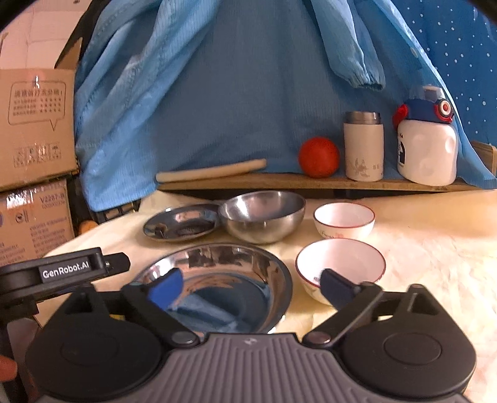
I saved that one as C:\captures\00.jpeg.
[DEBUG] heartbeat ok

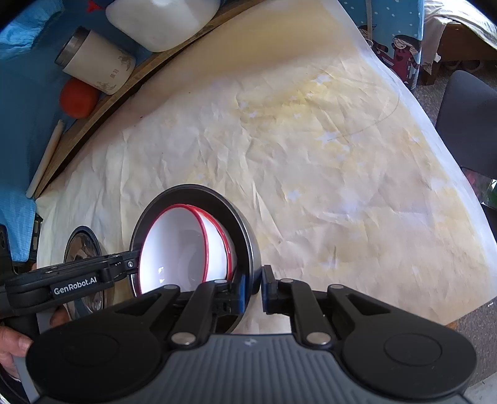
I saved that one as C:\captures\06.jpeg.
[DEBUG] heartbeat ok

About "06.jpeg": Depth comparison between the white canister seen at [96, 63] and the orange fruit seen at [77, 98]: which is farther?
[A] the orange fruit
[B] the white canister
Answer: [A] the orange fruit
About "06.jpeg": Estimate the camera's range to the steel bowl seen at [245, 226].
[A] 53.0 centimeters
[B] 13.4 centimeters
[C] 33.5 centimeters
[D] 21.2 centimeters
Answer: [B] 13.4 centimeters
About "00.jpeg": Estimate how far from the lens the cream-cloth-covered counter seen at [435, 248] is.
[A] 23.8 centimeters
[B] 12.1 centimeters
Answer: [A] 23.8 centimeters
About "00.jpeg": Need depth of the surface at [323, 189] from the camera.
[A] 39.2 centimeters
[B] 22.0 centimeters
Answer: [A] 39.2 centimeters
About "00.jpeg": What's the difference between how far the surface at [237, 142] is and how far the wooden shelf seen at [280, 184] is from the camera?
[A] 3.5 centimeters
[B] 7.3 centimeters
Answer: [B] 7.3 centimeters
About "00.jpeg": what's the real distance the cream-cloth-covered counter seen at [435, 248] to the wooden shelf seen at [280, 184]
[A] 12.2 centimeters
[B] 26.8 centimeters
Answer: [B] 26.8 centimeters
